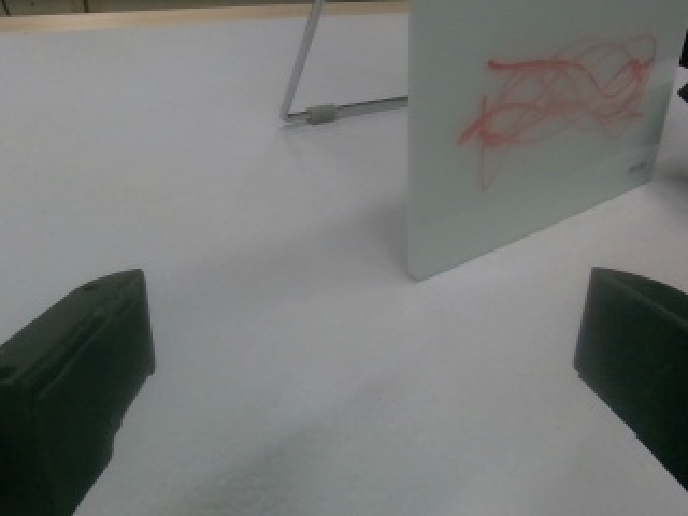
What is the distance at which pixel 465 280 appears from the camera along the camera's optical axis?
0.216 meters

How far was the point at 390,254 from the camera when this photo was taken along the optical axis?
22.1 centimetres

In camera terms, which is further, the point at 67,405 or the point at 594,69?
the point at 594,69

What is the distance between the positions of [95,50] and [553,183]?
31.4 cm

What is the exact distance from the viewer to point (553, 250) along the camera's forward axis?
244mm

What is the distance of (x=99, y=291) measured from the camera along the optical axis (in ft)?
0.255

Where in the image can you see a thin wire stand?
[299,74]

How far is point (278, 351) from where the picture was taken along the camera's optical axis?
0.170m

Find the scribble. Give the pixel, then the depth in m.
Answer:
(560, 102), 0.227 m

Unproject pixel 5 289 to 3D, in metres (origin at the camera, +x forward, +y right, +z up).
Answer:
(0.168, -0.128, -0.012)

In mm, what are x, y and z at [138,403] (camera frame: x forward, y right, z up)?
(146, -66, -47)

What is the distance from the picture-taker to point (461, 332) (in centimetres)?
19.2

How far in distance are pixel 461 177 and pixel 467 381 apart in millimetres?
85

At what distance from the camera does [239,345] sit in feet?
0.556

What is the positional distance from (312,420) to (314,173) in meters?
0.147

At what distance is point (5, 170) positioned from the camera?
215 mm

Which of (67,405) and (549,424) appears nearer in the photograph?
(67,405)

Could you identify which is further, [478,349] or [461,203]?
[461,203]

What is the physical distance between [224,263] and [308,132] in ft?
0.416
